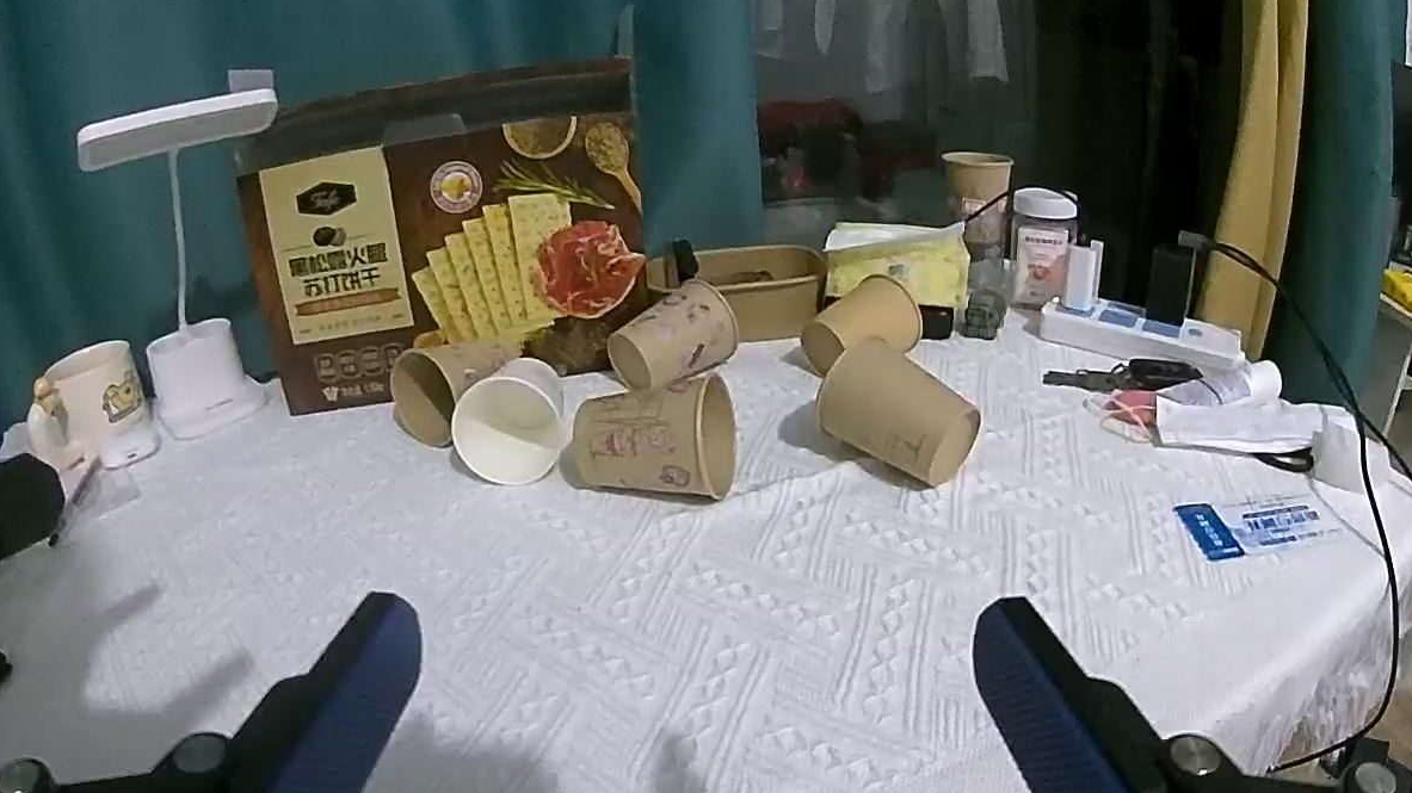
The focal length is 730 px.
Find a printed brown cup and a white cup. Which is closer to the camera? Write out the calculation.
Printed brown cup: at (684, 334), depth ≈ 56.1 cm
White cup: at (505, 426), depth ≈ 46.1 cm
Comparison: 46.1 < 56.1
Answer: white cup
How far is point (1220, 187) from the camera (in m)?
0.823
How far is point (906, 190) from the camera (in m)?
1.238
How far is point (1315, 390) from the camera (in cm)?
77.6
